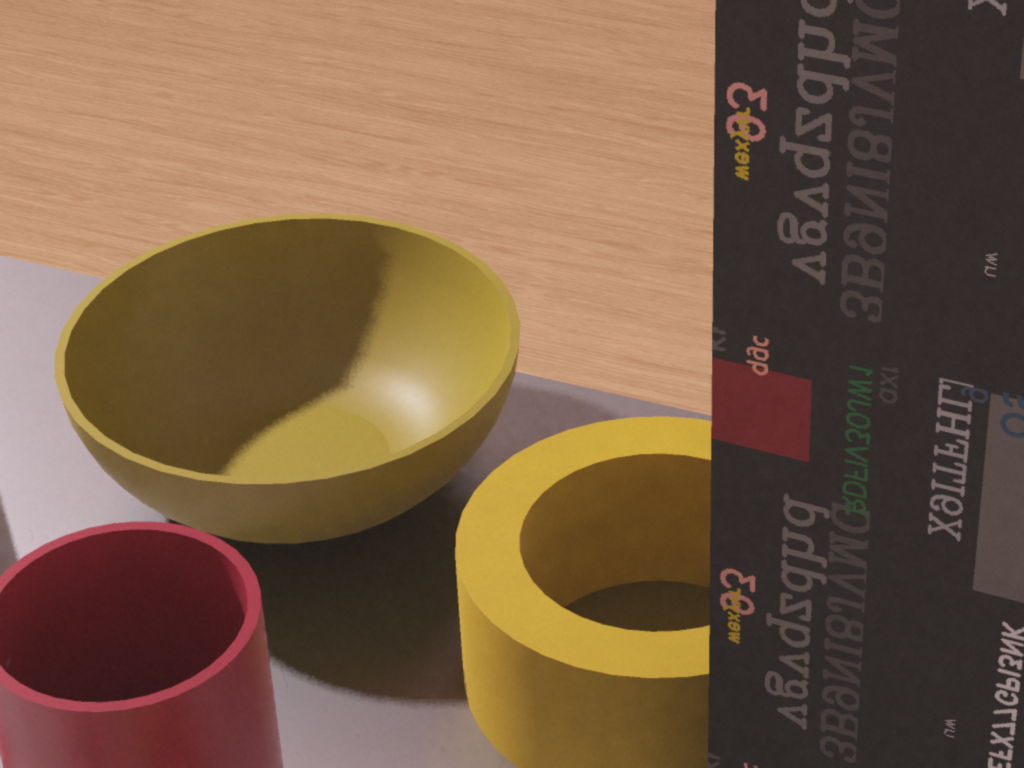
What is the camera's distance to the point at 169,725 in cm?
55.0

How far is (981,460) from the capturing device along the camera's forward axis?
0.513 metres

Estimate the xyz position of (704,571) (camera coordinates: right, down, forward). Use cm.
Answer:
(5.7, 5.5, 73.6)

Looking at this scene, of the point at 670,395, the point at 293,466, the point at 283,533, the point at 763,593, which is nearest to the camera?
the point at 763,593

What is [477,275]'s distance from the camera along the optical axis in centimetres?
79.2

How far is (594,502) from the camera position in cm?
72.0

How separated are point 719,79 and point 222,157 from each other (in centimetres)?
229.3

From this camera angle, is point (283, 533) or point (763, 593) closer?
point (763, 593)

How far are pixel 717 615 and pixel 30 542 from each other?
10.98 inches

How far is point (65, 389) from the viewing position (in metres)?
0.746

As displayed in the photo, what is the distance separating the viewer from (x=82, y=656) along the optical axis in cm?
61.0

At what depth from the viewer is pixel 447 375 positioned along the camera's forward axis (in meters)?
0.802

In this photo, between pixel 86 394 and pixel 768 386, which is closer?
pixel 768 386

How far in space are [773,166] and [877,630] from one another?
11.7 cm

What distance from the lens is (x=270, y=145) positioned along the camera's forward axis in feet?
9.061

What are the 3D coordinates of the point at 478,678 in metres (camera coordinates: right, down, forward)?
(-0.009, 0.081, 0.682)

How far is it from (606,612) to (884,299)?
0.823ft
